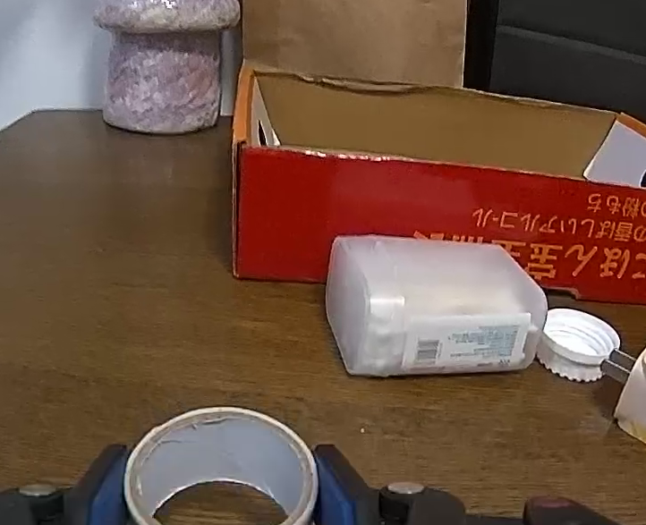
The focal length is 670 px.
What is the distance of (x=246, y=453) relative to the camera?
15.9 cm

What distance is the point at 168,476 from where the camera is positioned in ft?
0.501

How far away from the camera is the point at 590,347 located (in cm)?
28.4

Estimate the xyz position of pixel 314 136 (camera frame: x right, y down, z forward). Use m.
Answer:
(-0.006, -0.102, 0.536)

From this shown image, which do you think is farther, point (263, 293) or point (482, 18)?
point (482, 18)

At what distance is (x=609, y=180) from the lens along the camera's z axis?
53.0 cm

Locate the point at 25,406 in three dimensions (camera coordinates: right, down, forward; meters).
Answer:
(-0.110, 0.054, 0.228)

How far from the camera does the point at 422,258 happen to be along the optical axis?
0.937ft

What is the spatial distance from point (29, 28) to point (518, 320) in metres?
0.601

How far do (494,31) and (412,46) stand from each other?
0.077 meters

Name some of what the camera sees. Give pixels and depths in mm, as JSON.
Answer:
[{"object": "red open-topped cardboard box", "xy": [406, 219], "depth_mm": 328}]

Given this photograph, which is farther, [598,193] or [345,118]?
[345,118]

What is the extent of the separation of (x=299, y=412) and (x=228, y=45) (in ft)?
1.569

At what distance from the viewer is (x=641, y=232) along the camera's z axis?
0.340 meters

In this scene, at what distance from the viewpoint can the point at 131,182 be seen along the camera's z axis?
1.486 ft

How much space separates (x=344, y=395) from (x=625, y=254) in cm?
19.1

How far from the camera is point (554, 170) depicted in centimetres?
56.1

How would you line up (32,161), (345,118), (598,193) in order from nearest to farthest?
(598,193)
(32,161)
(345,118)
